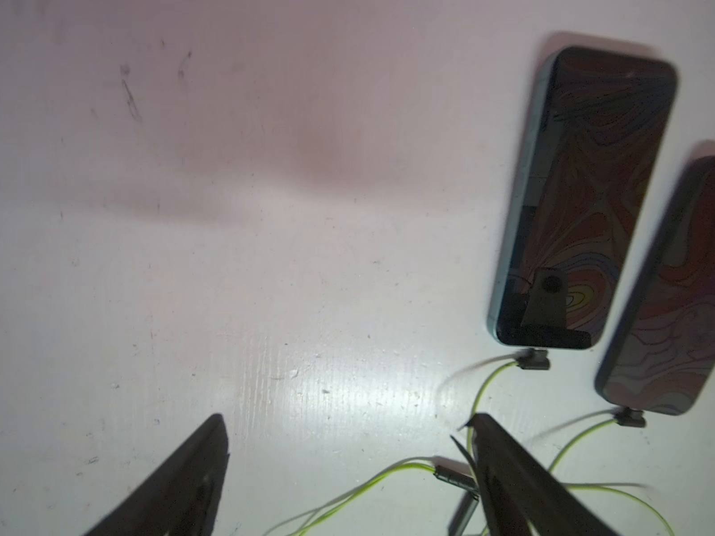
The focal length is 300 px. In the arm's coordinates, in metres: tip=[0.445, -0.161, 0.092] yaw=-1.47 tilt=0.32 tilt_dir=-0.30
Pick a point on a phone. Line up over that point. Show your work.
Phone: pixel (603, 95)
Going straight down, the gripper lands at: (330, 334)
Offset right in the image ≈ 0.139 m
Offset up in the image ≈ 0.119 m
Image right, in the arm's axes = (cos(yaw), sin(yaw)) = (cos(-1.47), sin(-1.47)) = (0.101, -0.995)
Image up, in the arm's axes = (-sin(yaw), cos(yaw)) = (0.995, 0.101)
Move = offset right × image right + offset up × image up = 0.139 × (0.101, -0.995) + 0.119 × (0.995, 0.101) = (0.132, -0.126) m
New position = tip + move = (0.445, -0.161) + (0.132, -0.126) = (0.577, -0.287) m
Length of the move = √(0.132² + (-0.126)²) = 0.182 m
Lined up to begin with (within 0.02 m)? 0.182 ≥ 0.02, so no
